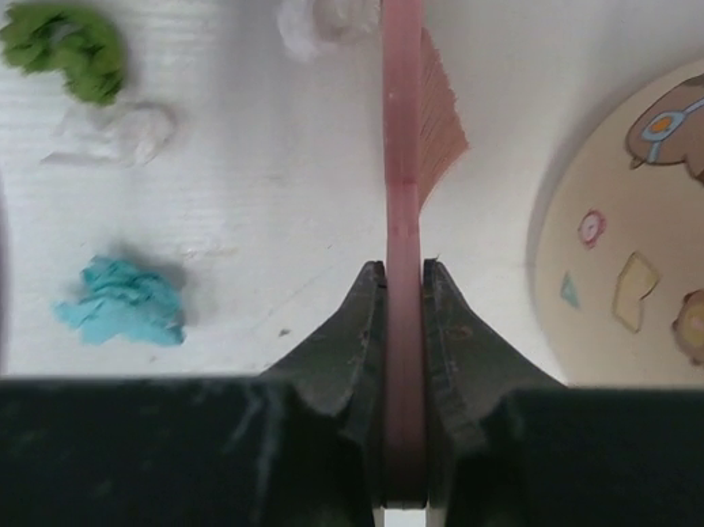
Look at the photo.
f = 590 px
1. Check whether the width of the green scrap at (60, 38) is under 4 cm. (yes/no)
yes
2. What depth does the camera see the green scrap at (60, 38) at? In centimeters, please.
20.2 cm
